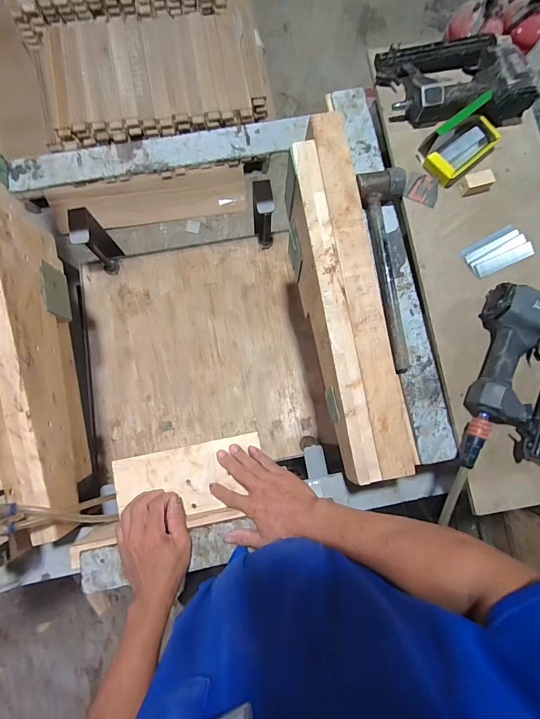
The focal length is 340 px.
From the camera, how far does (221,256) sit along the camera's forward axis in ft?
3.657

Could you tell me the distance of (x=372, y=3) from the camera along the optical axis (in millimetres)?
1582

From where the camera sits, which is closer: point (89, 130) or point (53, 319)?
point (53, 319)

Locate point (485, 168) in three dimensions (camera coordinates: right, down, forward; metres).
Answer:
(0.372, -0.329, 0.592)

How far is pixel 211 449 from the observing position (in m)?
0.588

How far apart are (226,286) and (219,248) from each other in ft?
0.446

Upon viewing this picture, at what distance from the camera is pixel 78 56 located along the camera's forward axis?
1.152 metres

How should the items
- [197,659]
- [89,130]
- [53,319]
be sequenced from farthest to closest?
[89,130]
[53,319]
[197,659]

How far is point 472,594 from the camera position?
1.059ft

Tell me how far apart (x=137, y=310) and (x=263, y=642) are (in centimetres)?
96.8

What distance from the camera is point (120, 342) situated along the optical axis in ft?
3.429

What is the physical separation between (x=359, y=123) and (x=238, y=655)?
2.521 feet

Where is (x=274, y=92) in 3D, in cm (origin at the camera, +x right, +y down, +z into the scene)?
(2.0, -118.8, 152.6)

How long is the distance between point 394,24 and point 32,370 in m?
2.083

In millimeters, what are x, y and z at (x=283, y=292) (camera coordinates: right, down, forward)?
(44, -213, 1098)

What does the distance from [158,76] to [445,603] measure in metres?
1.562

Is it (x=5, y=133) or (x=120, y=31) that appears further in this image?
(x=5, y=133)

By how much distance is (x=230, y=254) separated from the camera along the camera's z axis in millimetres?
1117

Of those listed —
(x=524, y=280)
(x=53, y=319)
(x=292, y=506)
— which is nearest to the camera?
(x=292, y=506)

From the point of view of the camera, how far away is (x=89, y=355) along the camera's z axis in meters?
1.045

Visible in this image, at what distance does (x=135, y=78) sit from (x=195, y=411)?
1145 mm

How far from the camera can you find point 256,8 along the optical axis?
157.2cm

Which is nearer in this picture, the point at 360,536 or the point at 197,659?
the point at 197,659
